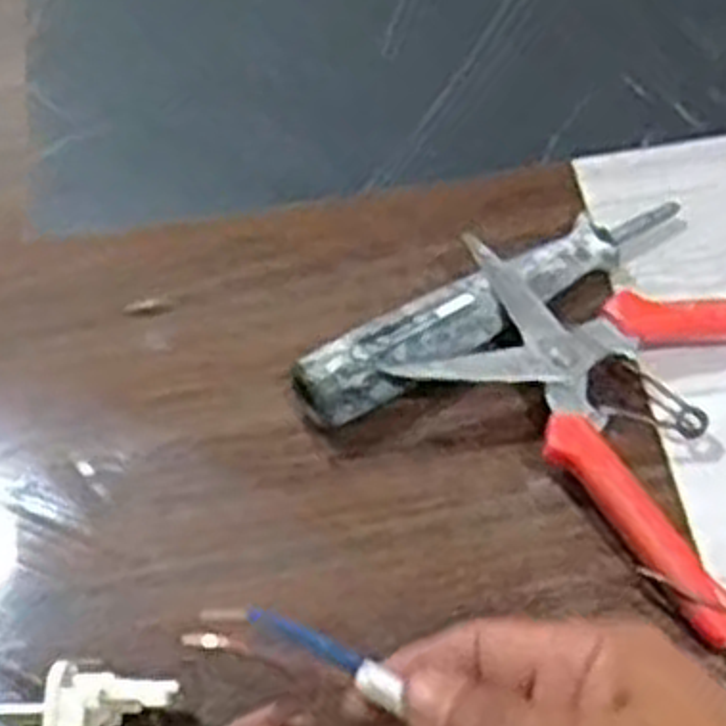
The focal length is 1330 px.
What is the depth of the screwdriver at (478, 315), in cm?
50.5
